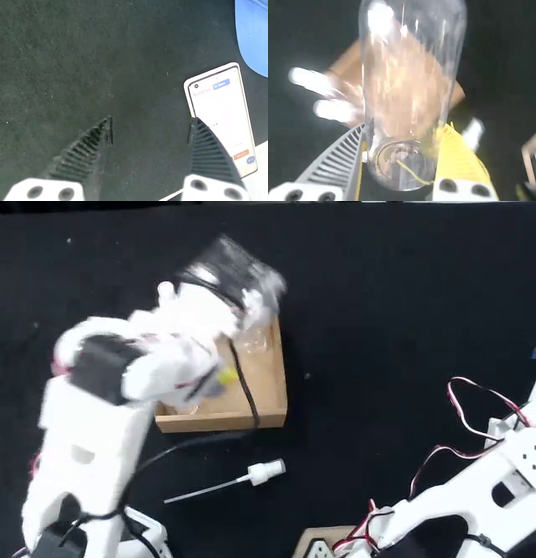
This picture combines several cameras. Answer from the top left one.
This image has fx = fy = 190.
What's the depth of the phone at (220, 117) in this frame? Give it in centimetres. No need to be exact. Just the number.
24
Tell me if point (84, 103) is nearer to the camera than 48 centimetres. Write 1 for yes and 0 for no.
1
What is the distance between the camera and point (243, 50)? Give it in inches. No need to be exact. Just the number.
9
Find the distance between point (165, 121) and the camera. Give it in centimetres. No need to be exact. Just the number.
23
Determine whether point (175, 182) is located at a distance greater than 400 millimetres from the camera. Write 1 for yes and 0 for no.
0
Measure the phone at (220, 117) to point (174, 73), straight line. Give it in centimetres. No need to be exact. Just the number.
8
